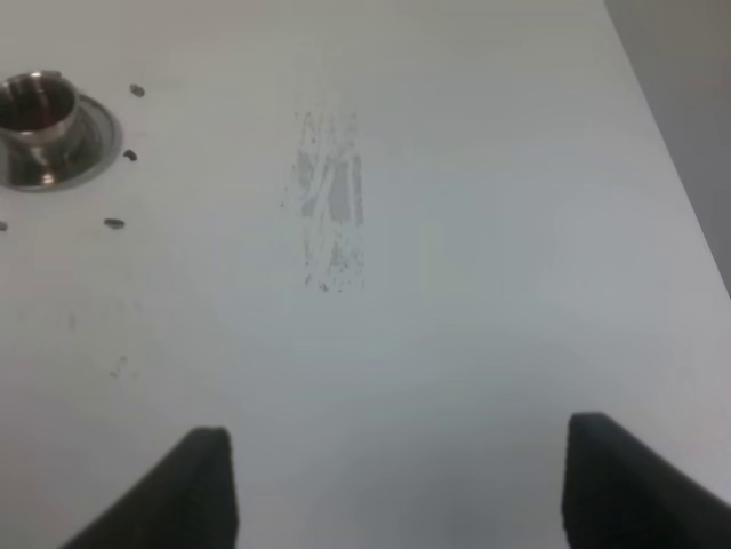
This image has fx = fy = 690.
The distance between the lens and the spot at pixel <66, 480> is 0.345 meters.
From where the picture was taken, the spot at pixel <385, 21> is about 0.603 meters away.
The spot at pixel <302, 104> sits 0.529 meters from the camera.
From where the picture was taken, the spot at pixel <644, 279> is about 0.459 meters away.
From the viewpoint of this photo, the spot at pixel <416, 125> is 0.529 meters away.
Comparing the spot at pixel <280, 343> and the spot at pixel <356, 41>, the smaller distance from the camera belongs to the spot at pixel <280, 343>.
